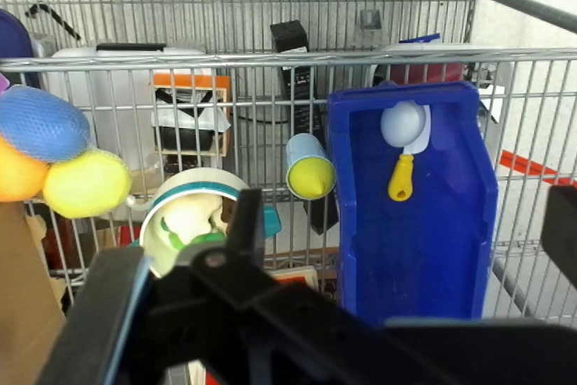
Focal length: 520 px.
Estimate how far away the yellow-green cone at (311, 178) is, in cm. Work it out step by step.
Real span ≈ 4.0 cm
Edges: (311, 157), (311, 199)
Span in pixels = 199 − 157 = 42 px
Distance = focal length × real span ÷ span in pixels = 520 × 4.0 ÷ 42 = 49.5 cm
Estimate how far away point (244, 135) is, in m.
1.294
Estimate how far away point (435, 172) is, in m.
0.557
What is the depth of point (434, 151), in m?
0.550
